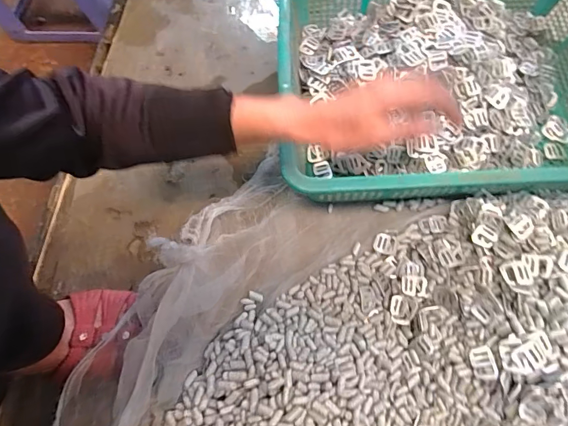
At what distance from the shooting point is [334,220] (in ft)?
1.751

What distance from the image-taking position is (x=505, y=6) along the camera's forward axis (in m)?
0.582

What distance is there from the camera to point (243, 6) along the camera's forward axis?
0.664 meters

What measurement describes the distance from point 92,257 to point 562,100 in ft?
2.476

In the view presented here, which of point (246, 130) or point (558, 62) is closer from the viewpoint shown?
point (246, 130)

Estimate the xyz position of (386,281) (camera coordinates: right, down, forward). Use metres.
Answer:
(0.140, 0.091, 0.499)

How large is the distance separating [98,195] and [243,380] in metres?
0.329

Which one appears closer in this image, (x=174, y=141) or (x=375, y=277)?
(x=174, y=141)

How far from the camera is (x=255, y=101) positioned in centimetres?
32.2

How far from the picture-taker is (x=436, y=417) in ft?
1.380

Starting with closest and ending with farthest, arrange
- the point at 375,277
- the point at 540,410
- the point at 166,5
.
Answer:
the point at 540,410 < the point at 375,277 < the point at 166,5

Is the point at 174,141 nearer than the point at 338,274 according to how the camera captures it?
Yes

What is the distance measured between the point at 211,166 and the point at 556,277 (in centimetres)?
47.8

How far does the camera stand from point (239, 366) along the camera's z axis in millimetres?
462

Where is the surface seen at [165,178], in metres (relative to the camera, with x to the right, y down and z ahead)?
(-0.171, -0.052, 0.570)

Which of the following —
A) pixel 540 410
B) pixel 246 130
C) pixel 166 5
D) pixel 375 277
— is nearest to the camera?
pixel 246 130

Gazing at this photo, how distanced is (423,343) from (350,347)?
0.295ft

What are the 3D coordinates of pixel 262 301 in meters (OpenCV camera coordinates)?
(-0.024, 0.113, 0.504)

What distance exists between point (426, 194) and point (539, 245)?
0.505 feet

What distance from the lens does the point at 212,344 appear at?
0.495m

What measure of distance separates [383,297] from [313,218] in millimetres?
145

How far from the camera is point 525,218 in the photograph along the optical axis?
0.446 m

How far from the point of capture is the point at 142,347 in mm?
412
